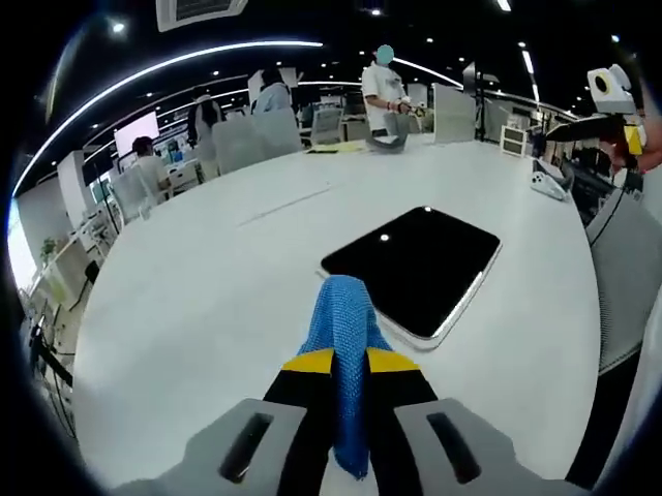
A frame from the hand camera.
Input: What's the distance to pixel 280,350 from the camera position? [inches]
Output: 6.9 in from the camera.
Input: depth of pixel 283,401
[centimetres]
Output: Roughly 6.0 cm from the viewpoint.
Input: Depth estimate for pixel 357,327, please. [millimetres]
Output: 116 mm, roughly.
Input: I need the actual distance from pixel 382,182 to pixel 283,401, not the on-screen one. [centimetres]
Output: Close to 50.6 cm.
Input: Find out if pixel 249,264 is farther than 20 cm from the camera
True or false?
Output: true
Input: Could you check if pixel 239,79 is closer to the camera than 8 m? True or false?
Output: true
